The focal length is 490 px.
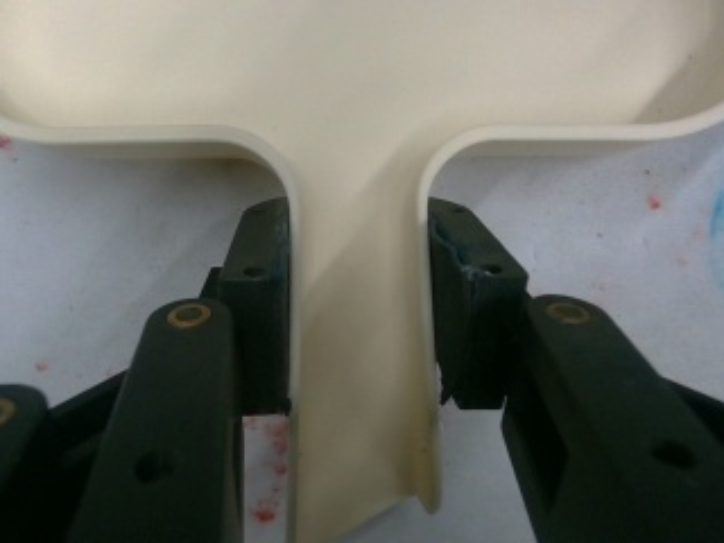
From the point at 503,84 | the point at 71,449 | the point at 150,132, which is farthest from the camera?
the point at 503,84

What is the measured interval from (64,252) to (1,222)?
17 millimetres

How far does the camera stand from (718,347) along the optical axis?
0.402ft

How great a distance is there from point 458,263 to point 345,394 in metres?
0.037

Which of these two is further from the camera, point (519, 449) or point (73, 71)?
point (73, 71)

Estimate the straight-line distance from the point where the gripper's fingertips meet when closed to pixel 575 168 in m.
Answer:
0.058

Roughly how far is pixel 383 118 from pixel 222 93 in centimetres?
3.4

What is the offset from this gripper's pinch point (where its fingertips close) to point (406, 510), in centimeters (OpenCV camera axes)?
(1.3, 5.9, 0.5)

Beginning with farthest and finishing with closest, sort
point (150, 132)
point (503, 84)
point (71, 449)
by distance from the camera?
point (503, 84)
point (150, 132)
point (71, 449)

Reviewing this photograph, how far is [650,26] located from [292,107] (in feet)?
0.257

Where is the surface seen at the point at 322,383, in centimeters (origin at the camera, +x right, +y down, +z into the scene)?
(-0.8, 2.2, 9.6)

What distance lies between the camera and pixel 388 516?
0.352 ft

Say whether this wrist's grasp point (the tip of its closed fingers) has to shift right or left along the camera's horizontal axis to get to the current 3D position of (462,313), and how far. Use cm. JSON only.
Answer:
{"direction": "right", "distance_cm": 1.8}

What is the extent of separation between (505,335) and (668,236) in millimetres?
71

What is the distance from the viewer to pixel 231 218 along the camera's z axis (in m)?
0.109

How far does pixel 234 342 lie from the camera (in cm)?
6.7

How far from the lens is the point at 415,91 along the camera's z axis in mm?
103

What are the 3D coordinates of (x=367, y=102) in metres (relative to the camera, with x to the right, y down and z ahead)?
(0.001, -0.035, 0.102)

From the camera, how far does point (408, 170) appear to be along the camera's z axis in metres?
0.102

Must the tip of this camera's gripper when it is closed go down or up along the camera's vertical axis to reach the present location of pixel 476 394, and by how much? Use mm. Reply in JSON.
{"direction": "down", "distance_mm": 24}

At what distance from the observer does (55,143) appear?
81 millimetres

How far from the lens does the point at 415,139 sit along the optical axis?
10.3 cm

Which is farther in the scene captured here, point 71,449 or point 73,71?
point 73,71

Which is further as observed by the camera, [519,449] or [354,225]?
[354,225]

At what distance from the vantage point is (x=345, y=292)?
0.324 feet

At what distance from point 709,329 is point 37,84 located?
6.38 inches

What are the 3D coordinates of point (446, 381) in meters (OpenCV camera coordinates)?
(0.014, 0.018, 0.084)
